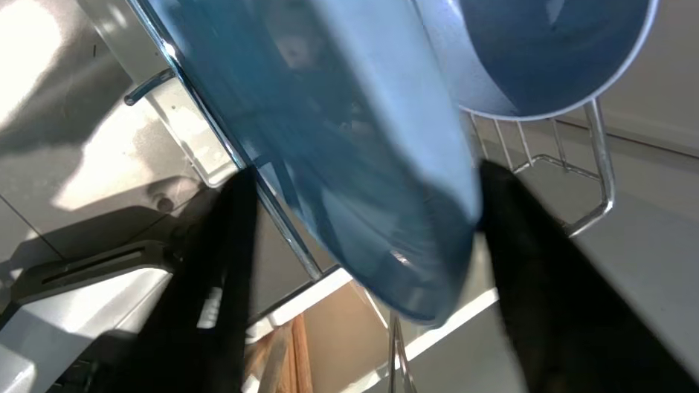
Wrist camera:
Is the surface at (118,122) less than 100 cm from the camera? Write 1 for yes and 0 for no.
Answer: 1
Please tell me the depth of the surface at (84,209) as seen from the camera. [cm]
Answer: 77.5 cm
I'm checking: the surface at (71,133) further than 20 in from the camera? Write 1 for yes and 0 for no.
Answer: 1
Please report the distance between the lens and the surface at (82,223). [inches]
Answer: 30.8 in
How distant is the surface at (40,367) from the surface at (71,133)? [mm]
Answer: 361 mm
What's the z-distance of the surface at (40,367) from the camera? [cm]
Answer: 54.0 cm
